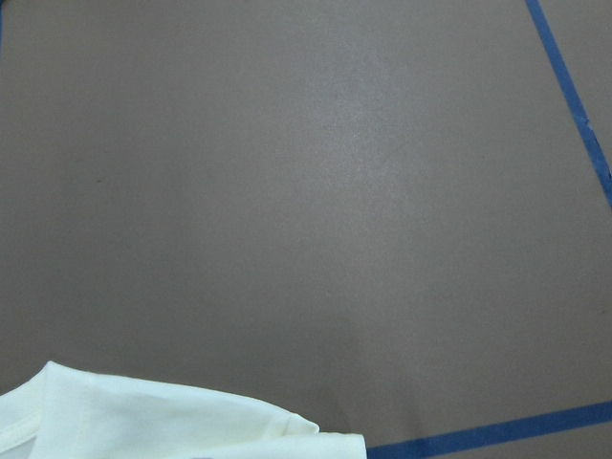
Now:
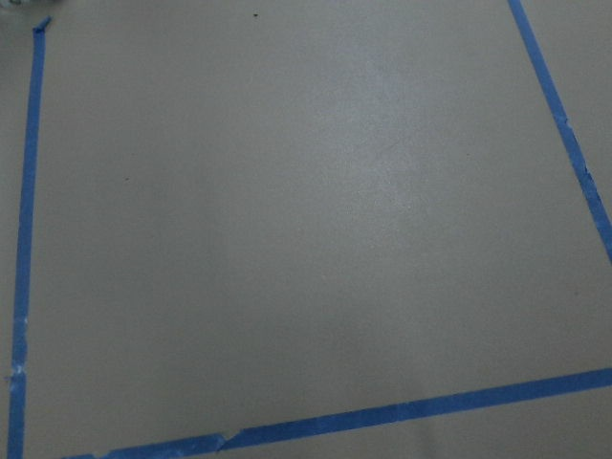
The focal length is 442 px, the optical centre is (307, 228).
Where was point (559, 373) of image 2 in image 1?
[589, 402]
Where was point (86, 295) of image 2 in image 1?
[51, 316]
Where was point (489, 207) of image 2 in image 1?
[508, 215]
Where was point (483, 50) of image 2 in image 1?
[497, 43]
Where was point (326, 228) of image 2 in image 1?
[329, 238]
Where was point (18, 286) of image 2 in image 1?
out of view
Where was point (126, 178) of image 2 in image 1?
[99, 179]
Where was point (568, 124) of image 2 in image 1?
[589, 126]
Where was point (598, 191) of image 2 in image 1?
out of view
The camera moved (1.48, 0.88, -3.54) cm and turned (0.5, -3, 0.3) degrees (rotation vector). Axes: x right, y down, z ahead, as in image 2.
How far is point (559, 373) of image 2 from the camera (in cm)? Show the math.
In image 1: (589, 402)
Lens distortion: small
With the camera's turn undone = (589, 402) rotated by (-0.5, 3, -0.3) degrees = (625, 411)
Parallax in x = 625 - 559 = 66 px
Pixels from centre = 625 - 307 = 318 px
Depth = (focal length · move right - pixels from centre · move ahead) / parallax = (442 · 1.48 - 318 · (-3.54)) / 66 = (654.16 - (-1125.72)) / 66 = 1779.88 / 66 = 27.0 cm
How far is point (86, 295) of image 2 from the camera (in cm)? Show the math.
In image 1: (51, 316)
Lens distortion: small
With the camera's turn undone = (51, 316) rotated by (-0.5, 3, -0.3) degrees = (81, 319)
Parallax in y = 319 - 295 = 24 px
Pixels from centre = 319 - 228 = 91 px
Depth = (focal length · move down - pixels from centre · move ahead) / parallax = (442 · 0.88 - 91 · (-3.54)) / 24 = (388.96 - (-322.14)) / 24 = 711.1 / 24 = 29.6 cm
